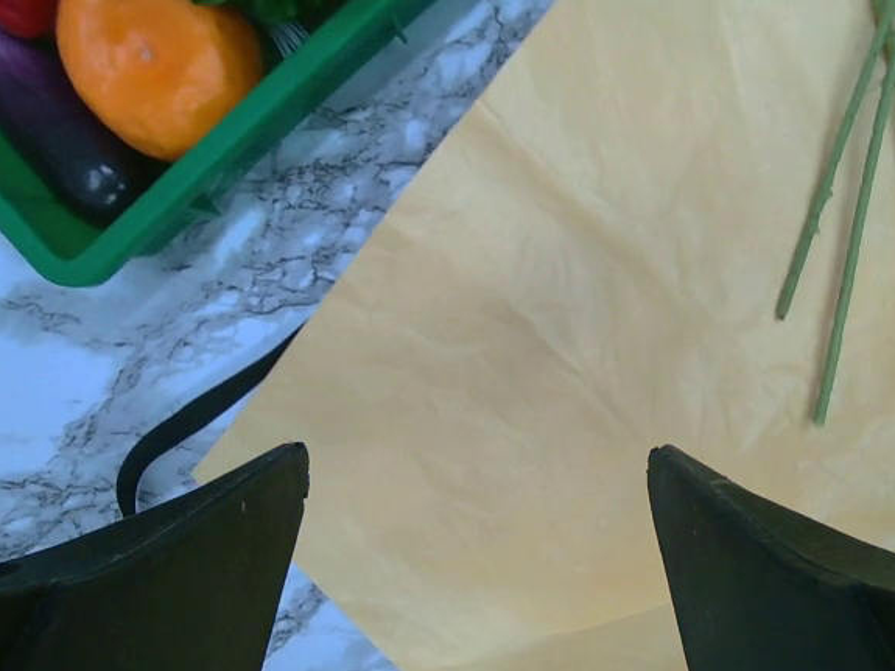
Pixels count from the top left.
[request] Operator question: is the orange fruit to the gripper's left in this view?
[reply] yes
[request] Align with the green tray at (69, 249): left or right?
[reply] left
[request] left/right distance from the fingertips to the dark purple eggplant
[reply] left: 17.5cm
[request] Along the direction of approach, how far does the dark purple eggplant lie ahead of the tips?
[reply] 16.4cm
